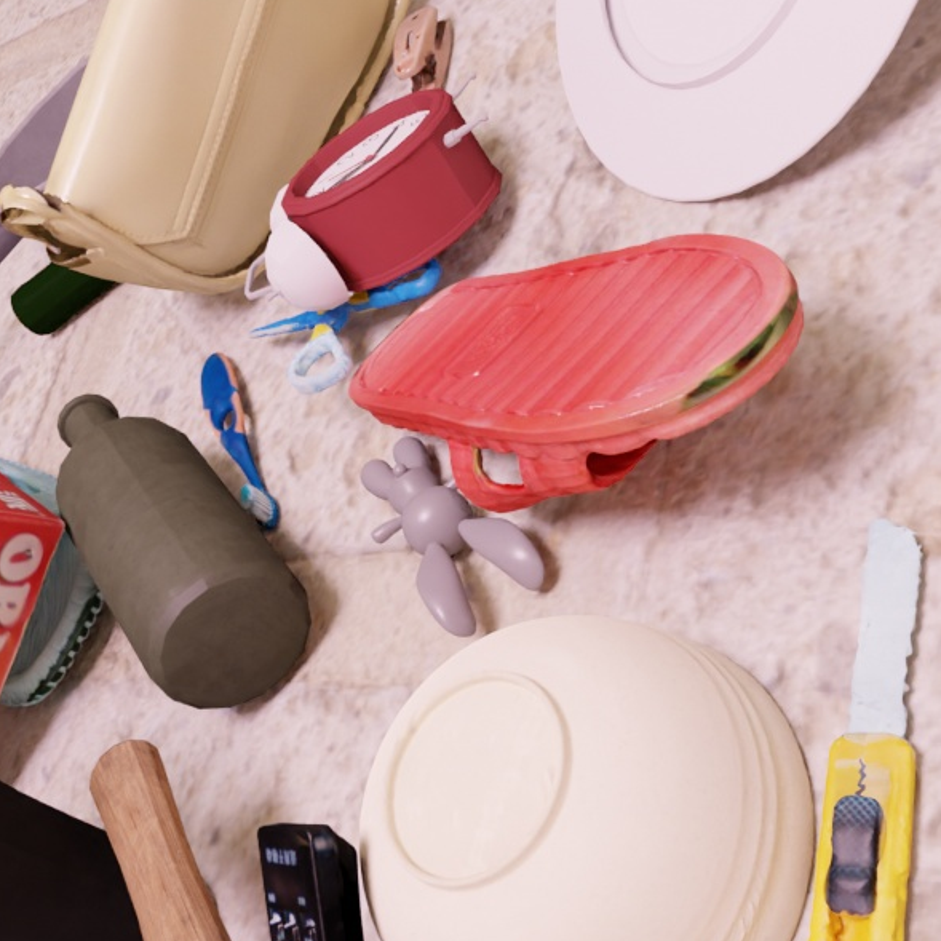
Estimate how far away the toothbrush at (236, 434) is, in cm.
70.2
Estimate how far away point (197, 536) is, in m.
0.624
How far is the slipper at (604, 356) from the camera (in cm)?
54.2
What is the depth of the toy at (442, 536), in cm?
57.5
